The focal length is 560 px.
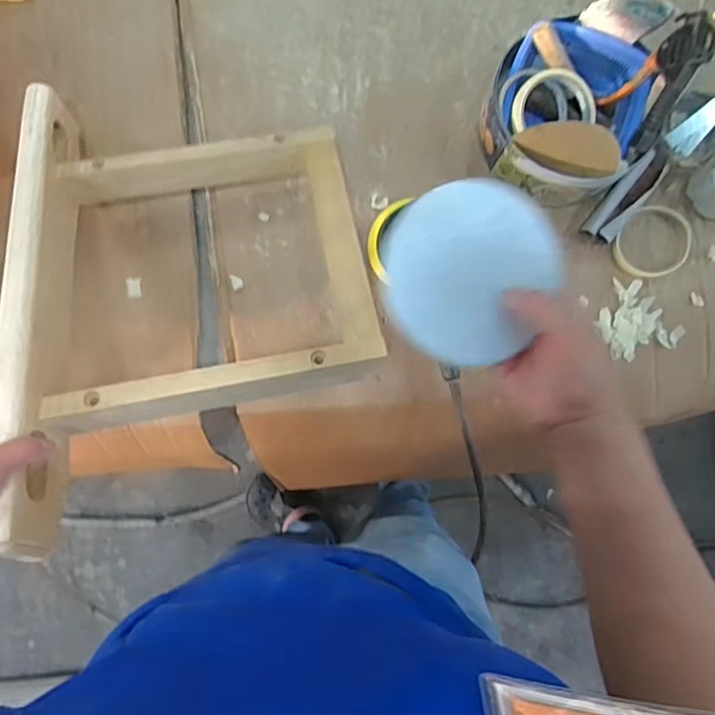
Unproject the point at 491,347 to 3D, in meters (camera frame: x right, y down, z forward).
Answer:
(0.090, -0.007, 0.373)

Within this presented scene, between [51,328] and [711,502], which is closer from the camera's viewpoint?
[51,328]

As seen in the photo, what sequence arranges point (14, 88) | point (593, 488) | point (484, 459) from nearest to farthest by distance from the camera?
point (593, 488)
point (14, 88)
point (484, 459)

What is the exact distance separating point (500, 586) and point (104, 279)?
105.8cm

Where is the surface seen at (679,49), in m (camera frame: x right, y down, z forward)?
(0.327, -0.313, 0.556)

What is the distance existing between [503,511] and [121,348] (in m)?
0.900

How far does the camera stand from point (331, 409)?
2.139 feet

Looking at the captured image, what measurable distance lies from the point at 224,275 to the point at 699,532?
4.293 feet

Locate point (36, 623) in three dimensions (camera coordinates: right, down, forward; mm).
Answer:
(-725, 600, 1290)

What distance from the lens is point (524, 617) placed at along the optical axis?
1.220 meters

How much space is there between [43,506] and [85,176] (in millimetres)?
337

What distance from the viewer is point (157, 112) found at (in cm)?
67.4

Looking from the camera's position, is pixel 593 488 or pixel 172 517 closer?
pixel 593 488

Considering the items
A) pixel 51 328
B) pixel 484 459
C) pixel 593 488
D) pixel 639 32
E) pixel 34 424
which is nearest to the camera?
pixel 593 488

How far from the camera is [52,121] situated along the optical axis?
0.611 m

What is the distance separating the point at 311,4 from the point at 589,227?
438 mm

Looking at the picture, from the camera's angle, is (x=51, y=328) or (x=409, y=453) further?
(x=409, y=453)

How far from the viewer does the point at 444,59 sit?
0.686 metres

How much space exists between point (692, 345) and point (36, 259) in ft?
2.350

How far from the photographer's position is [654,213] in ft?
2.200

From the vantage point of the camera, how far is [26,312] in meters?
0.485

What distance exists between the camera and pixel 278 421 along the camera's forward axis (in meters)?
0.654

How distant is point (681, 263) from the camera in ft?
2.202
